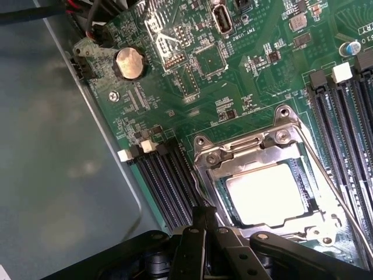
The motherboard socket at <247, 148> sits one hundred forty-six millimetres from the camera.
The camera depth at the cpu at <265, 195> is one hundred fifty-one millimetres.
The spot at <77, 58> lies at roughly one hundred fifty-seven millimetres from the camera.
The z-distance from the camera to the spot at <188, 171> is one hundred sixty-seven millimetres.
With the spot at <26, 151> set to zero depth, the spot at <149, 18> sits at twenty-six millimetres.
The range from the camera to the spot at <21, 128> is one hundred eighteen millimetres.
In this image, the spot at <133, 230> is behind the spot at <255, 120> by roughly twenty-four millimetres.
